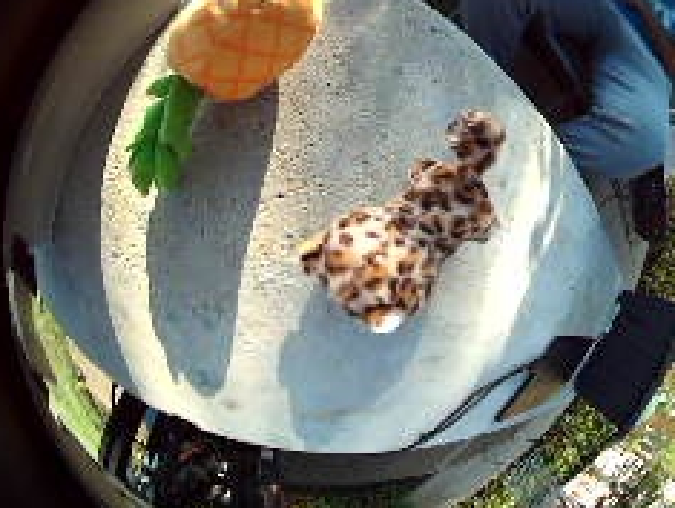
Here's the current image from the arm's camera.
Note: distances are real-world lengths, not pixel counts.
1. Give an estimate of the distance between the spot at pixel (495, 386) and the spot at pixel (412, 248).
0.349m.
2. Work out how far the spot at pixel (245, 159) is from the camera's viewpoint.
0.155m.
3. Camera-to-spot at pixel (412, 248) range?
0.121m.
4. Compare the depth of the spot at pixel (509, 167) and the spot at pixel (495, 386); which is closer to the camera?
The spot at pixel (509, 167).
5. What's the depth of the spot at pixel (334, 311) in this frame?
0.196m.
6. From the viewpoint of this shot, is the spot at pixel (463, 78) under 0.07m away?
No.
